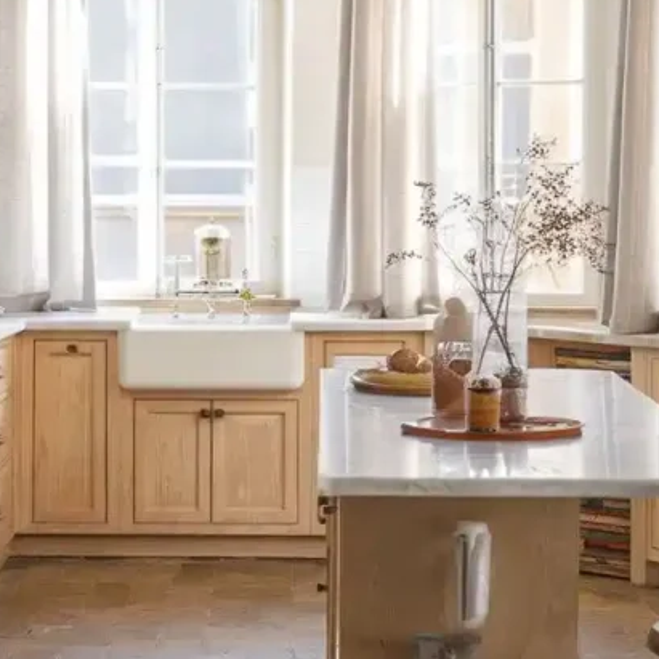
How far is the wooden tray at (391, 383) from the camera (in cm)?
418.4
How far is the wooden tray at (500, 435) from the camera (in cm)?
346.7
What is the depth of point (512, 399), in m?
3.63
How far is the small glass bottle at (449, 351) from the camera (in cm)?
369.5
